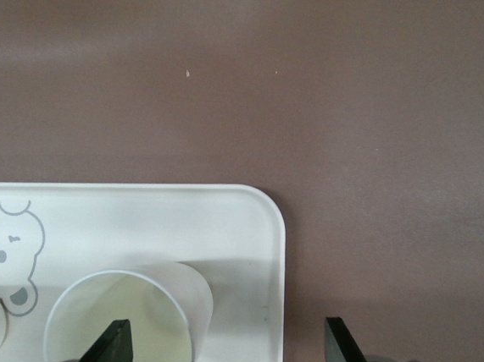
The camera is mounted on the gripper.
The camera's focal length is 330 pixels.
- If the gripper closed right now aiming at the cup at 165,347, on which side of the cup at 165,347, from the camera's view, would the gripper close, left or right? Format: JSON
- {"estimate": "right"}
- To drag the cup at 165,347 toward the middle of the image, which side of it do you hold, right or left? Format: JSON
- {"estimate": "right"}
